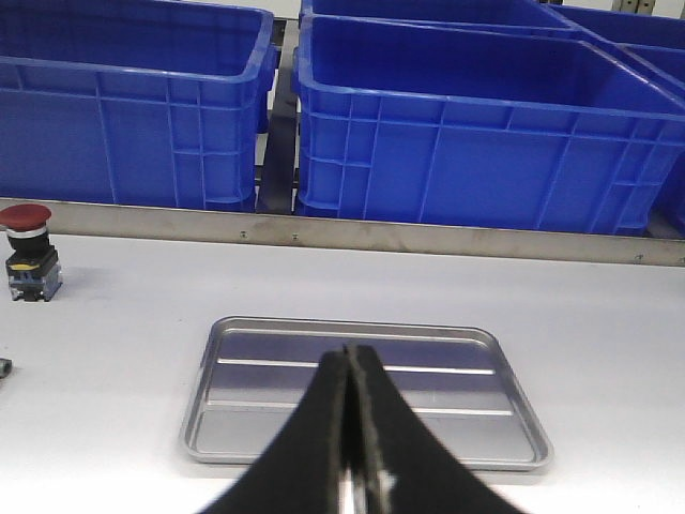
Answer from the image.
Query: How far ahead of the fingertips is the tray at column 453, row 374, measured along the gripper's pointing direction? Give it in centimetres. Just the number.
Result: 25.1
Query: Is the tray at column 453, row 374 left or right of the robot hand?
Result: right
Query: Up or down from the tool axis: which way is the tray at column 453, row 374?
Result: down
